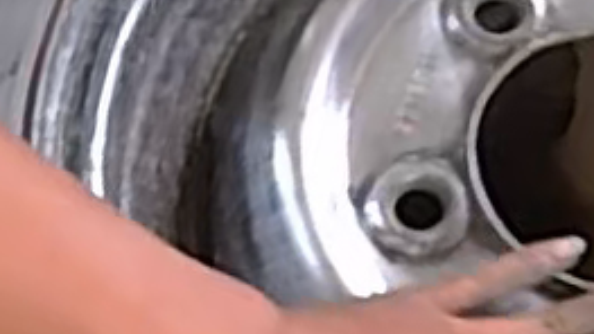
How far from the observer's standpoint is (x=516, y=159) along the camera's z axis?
0.66 metres

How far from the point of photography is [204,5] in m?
0.61

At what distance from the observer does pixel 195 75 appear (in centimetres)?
59.4

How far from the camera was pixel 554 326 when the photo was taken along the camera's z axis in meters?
0.49

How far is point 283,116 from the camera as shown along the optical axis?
0.55 m

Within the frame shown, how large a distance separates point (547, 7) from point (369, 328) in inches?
7.36

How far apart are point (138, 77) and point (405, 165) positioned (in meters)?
0.12

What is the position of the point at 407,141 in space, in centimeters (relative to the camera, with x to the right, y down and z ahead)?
(4.4, -1.0, 55.7)

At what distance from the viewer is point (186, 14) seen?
23.96 inches

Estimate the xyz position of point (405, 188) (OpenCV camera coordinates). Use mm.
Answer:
(42, 8, 546)

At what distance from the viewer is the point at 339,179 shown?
0.54m

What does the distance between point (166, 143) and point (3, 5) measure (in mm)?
85

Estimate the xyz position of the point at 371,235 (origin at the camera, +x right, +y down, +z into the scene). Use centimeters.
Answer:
(2.9, 2.6, 54.2)

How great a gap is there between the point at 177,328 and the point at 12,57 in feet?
0.56

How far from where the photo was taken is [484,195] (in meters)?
0.54

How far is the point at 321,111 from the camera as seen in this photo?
0.55 m
